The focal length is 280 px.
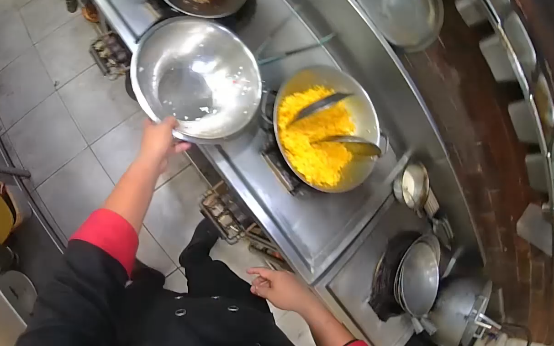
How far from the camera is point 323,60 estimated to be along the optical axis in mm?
955

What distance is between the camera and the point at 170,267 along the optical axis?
1.35m

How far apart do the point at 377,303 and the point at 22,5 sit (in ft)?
8.54

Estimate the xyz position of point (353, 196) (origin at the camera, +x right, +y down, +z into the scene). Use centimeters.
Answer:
(25.8, 7.7, 91.6)

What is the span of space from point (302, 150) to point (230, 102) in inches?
9.09

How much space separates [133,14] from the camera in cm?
67.5

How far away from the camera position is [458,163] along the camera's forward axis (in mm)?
893

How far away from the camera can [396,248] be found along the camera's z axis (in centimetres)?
97.1

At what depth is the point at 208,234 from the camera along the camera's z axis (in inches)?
54.96

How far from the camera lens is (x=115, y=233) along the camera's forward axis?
0.33 metres

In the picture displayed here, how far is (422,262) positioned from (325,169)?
1.932 ft

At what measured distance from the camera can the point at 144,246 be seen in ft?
4.42

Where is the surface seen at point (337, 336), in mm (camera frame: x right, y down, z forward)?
(122, 299, 450)

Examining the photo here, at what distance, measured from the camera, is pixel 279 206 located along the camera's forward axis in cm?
81.4

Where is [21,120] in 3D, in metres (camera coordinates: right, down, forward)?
(-1.430, -0.288, 1.080)

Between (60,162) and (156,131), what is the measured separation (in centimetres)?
114.2
